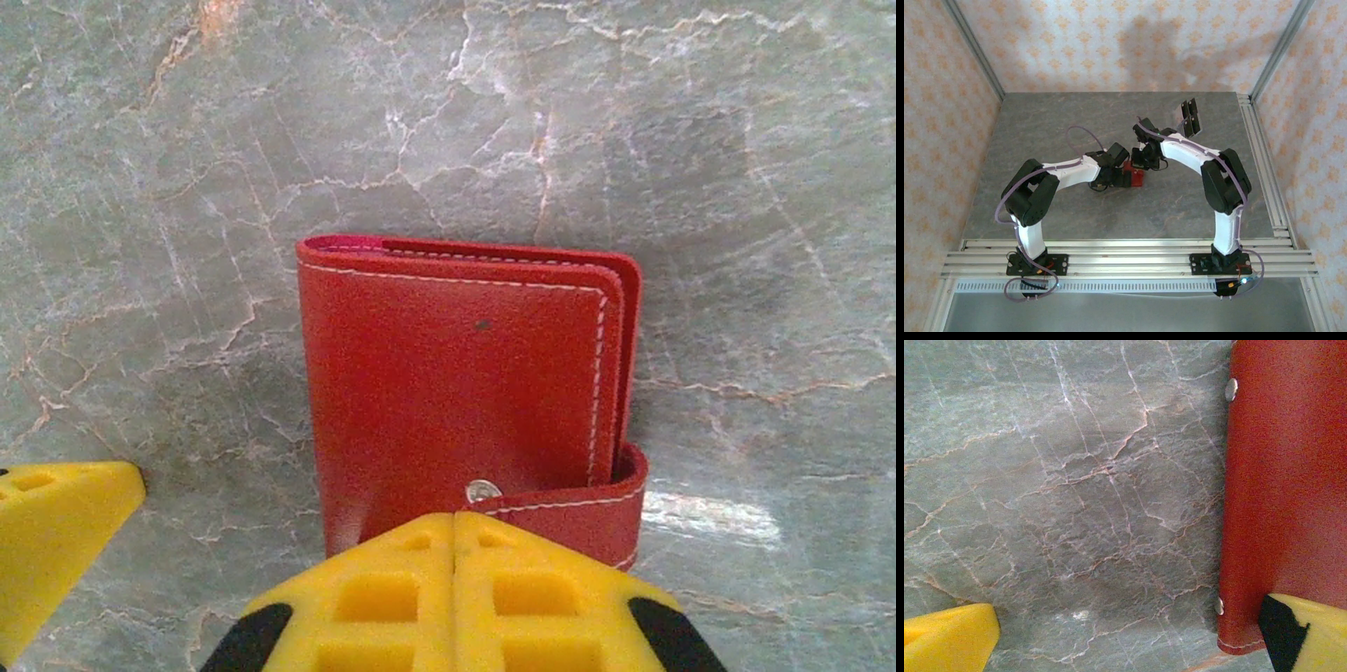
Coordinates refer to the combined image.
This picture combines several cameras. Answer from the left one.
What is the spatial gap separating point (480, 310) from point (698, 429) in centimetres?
5.6

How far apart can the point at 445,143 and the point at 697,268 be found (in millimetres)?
59

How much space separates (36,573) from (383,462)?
4.80 inches

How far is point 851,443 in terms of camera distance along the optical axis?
0.11 meters

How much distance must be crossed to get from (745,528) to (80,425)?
0.21 metres

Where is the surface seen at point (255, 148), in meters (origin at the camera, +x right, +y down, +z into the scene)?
(-0.049, -0.045, 0.136)

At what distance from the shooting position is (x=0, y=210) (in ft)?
0.57

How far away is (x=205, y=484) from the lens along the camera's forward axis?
0.18 m

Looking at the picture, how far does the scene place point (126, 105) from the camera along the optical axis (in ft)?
0.48

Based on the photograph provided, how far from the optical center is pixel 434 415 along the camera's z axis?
115 millimetres

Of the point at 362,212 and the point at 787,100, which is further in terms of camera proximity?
the point at 362,212

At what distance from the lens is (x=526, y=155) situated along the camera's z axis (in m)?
0.11

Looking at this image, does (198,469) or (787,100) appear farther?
(198,469)

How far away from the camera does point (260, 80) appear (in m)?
0.13

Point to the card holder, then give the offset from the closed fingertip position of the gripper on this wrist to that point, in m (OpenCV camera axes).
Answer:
(462, 390), offset (0.001, -0.023, 0.018)

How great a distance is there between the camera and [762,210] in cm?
10.3

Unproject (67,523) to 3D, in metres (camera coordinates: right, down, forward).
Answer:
(-0.119, 0.059, 0.166)

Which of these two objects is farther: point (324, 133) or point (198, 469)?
point (198, 469)
